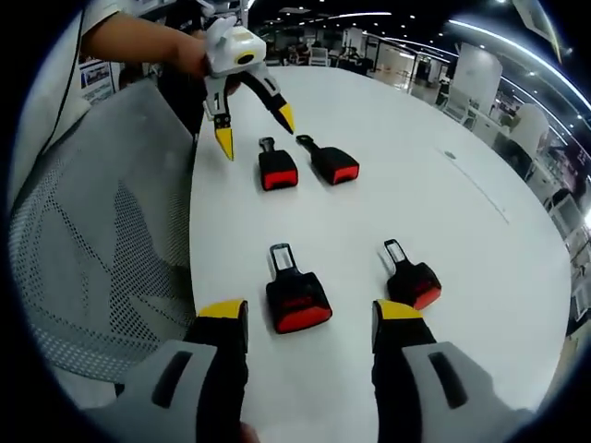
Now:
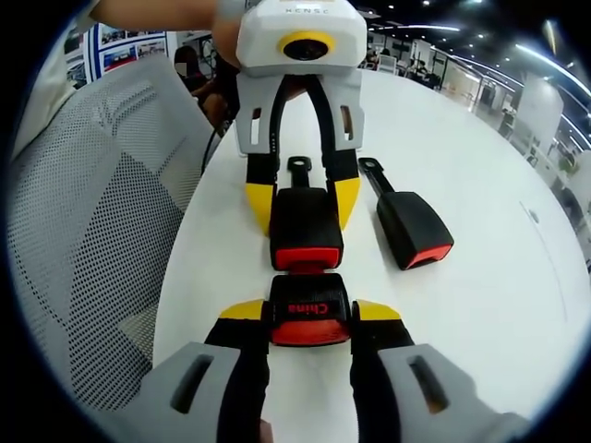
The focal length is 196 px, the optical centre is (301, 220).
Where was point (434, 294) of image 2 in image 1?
[356, 196]
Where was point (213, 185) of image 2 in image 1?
[205, 165]
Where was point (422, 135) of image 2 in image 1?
[344, 113]
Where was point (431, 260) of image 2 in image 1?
[349, 178]
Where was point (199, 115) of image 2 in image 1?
[180, 121]
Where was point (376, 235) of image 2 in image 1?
[313, 172]
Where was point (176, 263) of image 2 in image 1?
[196, 208]
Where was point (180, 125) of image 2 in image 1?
[172, 128]
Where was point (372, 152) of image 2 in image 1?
[306, 131]
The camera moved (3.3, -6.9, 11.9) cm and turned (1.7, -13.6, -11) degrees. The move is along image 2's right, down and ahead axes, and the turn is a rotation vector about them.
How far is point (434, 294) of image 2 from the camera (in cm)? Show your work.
Same point in image 1: (356, 196)
Lens distortion: too large to triangulate
Depth by eye: about 13.0 cm
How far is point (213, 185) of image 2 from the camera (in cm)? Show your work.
Same point in image 1: (205, 165)
Lens distortion: too large to triangulate
Depth by eye: about 21.5 cm
